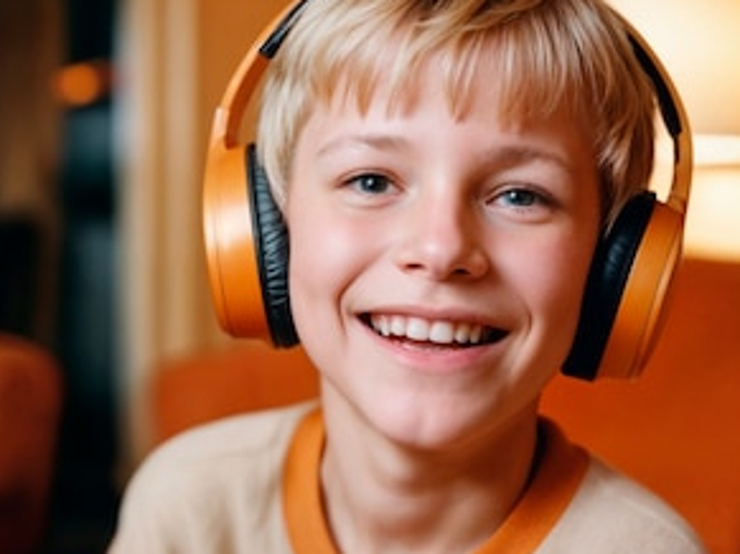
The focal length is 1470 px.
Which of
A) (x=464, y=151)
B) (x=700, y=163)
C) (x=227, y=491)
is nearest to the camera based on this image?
(x=464, y=151)

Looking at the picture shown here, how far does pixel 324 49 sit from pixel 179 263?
1457mm

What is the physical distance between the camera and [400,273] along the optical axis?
801mm

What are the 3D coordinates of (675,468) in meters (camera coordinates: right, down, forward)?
(0.33, 0.21, 1.64)

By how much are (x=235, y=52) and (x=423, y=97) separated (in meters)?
1.55

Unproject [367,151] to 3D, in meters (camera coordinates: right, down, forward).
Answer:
(0.00, -0.07, 0.81)

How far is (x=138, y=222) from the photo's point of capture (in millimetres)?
2253

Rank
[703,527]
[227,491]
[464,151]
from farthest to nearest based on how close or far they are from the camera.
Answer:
[703,527] > [227,491] > [464,151]

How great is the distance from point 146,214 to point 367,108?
1.47 metres

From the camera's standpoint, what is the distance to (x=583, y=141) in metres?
0.83

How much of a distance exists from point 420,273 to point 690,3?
1.19m

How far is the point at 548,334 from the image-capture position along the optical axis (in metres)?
0.81

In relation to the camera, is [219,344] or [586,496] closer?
[586,496]

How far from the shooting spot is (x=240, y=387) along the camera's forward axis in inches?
66.5

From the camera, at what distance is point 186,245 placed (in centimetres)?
227

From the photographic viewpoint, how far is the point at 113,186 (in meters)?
2.26

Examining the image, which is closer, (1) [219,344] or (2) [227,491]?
(2) [227,491]

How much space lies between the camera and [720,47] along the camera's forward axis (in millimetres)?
1864

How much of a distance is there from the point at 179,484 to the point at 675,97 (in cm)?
39

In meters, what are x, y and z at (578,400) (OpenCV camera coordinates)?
(0.23, 0.14, 1.68)

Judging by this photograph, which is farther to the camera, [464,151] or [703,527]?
[703,527]

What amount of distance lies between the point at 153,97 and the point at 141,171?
12 centimetres

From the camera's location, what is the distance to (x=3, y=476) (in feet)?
5.75
